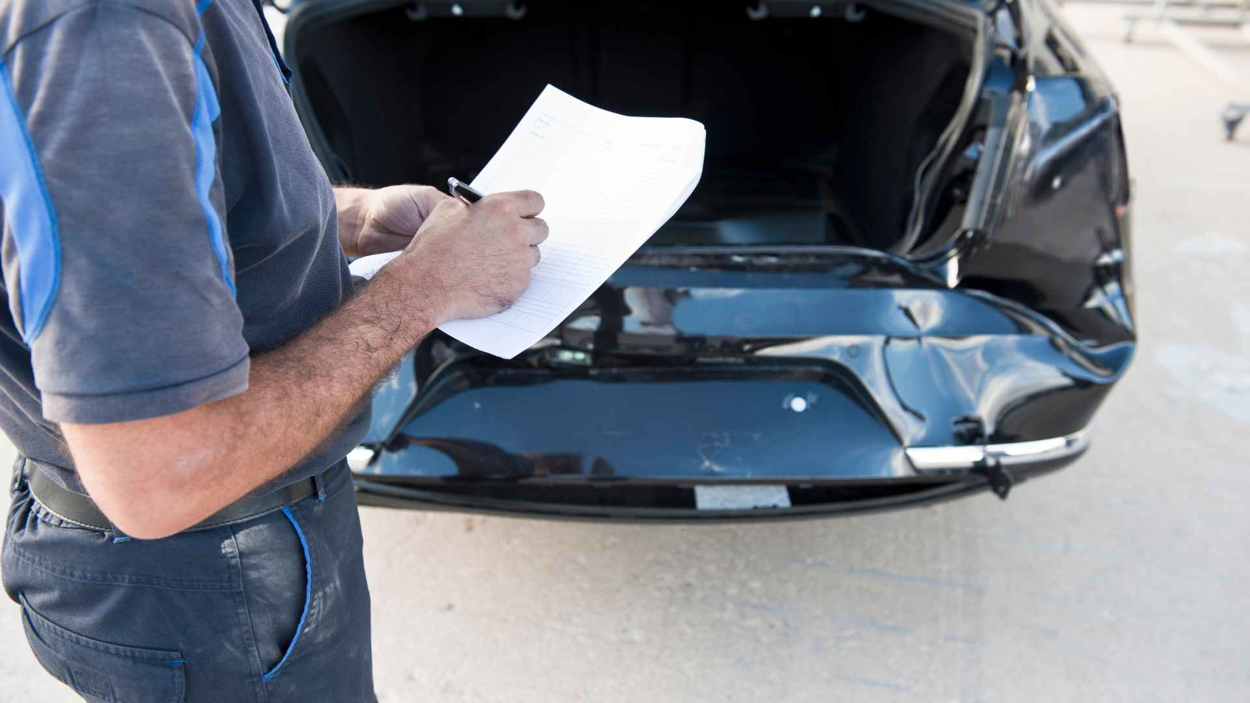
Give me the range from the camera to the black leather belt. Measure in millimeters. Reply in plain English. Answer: Around 992 millimeters.
